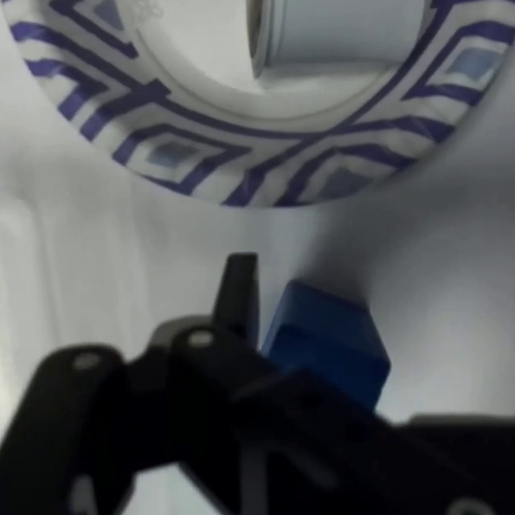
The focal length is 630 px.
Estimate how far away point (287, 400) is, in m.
0.09
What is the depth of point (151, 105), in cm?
18.9
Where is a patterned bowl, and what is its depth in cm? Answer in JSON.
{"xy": [228, 157], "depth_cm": 17.9}
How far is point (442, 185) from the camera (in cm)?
21.6
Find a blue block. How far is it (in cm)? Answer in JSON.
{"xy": [324, 336], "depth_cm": 16.8}
